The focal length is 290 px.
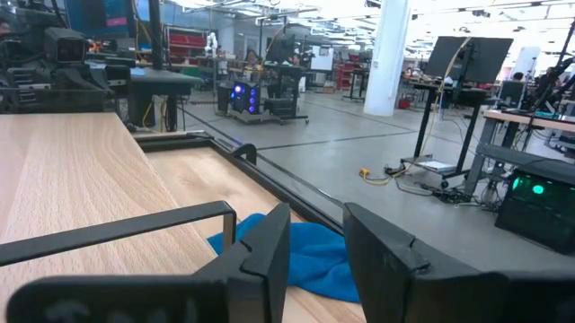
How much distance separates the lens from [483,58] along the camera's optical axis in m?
2.852

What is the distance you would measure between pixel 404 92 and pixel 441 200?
419.3cm

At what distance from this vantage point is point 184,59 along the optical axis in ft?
17.336

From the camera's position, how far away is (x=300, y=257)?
14.54 inches

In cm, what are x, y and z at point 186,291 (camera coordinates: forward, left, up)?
(3.5, 1.2, -1.6)

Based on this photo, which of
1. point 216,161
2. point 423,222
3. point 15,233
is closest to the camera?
point 15,233

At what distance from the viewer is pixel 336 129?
16.372ft

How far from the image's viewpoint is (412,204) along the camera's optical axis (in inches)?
106.15

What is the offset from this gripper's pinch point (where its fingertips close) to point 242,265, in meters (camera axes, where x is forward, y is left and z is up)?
(-0.048, 0.020, -0.003)

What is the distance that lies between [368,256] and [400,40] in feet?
19.469

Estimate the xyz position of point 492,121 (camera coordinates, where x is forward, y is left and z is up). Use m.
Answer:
(2.658, -1.884, 0.380)

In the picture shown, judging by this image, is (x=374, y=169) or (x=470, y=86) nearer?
(x=470, y=86)

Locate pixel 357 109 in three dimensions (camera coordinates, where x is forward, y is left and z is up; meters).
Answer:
(6.280, -1.490, 1.160)

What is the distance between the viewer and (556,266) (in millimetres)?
1970

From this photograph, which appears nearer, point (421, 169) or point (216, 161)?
point (216, 161)

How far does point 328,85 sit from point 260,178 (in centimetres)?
561.1

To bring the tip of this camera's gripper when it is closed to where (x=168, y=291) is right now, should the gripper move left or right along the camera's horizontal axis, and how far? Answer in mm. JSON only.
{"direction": "left", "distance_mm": 25}

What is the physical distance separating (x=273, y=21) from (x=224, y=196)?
5261mm

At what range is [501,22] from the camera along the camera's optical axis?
4.600 m

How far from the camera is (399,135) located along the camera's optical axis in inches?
200.23

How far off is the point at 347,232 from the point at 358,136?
4836 mm

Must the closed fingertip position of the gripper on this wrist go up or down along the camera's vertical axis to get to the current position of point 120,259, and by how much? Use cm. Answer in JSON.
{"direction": "down", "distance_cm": 2.9}

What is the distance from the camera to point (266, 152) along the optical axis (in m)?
3.662

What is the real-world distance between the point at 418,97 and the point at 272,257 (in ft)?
23.249

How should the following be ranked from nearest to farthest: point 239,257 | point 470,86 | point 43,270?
point 239,257, point 43,270, point 470,86

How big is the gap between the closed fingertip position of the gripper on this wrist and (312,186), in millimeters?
2764

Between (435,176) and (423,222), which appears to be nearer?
(423,222)
